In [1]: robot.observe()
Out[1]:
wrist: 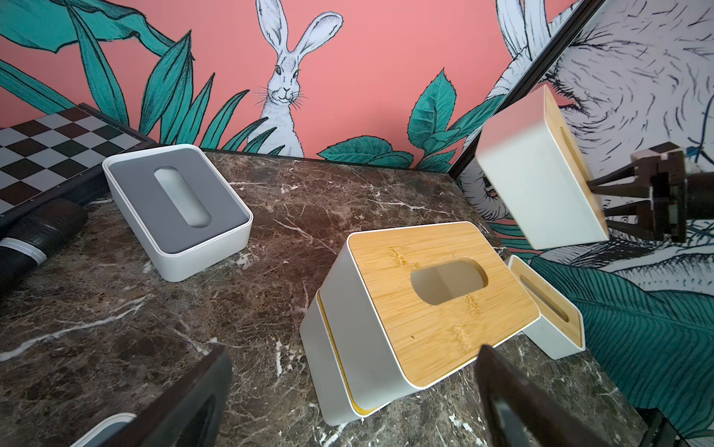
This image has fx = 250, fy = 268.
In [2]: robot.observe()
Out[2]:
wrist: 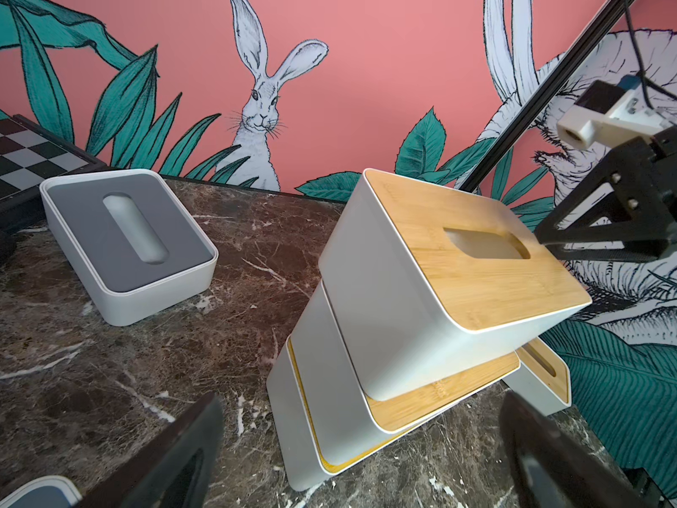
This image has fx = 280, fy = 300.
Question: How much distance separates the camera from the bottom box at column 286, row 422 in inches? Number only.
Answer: 12.1

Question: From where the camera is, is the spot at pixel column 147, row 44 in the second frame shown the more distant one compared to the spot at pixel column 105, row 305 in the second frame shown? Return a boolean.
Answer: True

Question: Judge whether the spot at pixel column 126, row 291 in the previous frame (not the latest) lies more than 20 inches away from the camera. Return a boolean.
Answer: False

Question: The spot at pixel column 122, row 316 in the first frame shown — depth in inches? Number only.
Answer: 11.2

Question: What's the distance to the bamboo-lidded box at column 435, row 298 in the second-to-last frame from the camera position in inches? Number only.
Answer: 9.3

